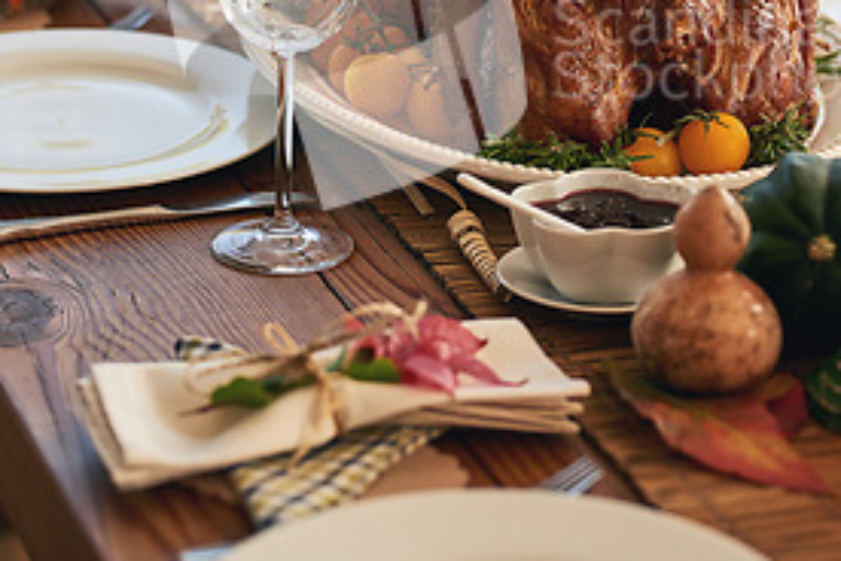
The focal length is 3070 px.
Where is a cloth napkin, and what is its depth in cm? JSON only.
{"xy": [233, 437], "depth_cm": 132.0}
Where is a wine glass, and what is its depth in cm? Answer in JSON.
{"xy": [284, 16], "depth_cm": 146.6}
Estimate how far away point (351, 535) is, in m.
1.24
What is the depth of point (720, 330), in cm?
136.8
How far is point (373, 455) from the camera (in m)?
1.32
